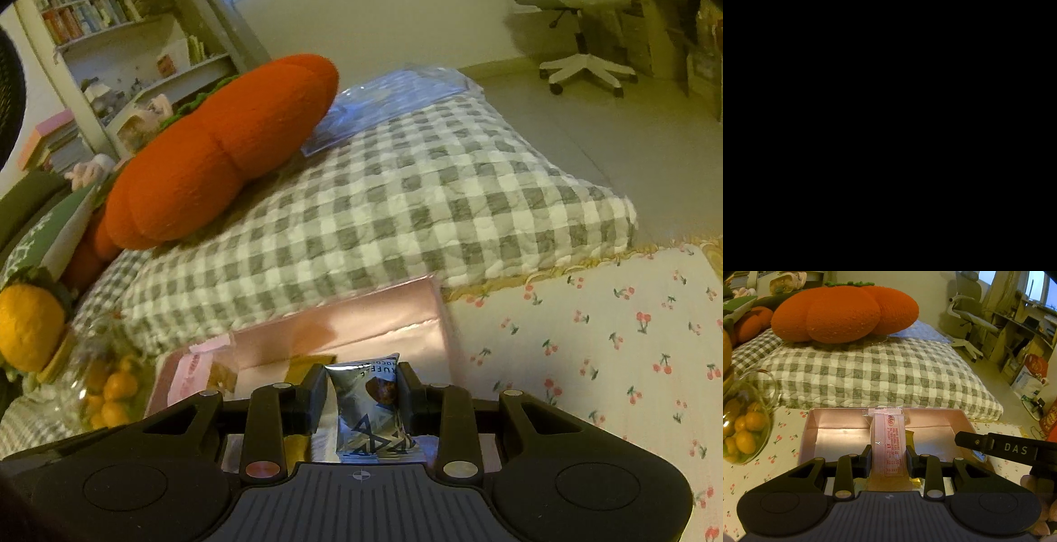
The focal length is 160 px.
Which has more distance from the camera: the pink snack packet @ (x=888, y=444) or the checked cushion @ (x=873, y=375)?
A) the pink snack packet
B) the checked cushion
B
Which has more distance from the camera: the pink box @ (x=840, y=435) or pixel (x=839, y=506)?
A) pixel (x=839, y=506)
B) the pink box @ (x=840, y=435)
B
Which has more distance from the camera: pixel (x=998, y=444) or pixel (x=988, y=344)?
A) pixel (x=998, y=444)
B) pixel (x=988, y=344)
B
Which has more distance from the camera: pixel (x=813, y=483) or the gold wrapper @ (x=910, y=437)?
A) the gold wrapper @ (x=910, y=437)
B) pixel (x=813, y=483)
A
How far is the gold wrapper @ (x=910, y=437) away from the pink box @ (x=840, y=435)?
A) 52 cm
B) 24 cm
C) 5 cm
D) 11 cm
D
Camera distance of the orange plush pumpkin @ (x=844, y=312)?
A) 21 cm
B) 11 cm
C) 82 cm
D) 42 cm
A
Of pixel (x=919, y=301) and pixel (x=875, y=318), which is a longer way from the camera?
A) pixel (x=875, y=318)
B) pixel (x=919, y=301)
B
